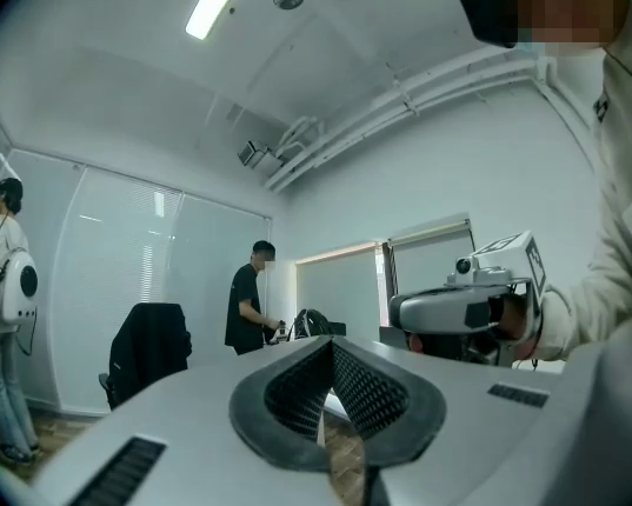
Please report the distance between the lens and the spot at pixel 319,192. (in feet)
Answer:
7.2 feet.
Please report the distance between the lens and the spot at pixel 305,226. (in feet)
Answer:
7.5 feet.
Please report the distance between the lens and the spot at pixel 416,151. (in feet)
Answer:
4.4 feet.
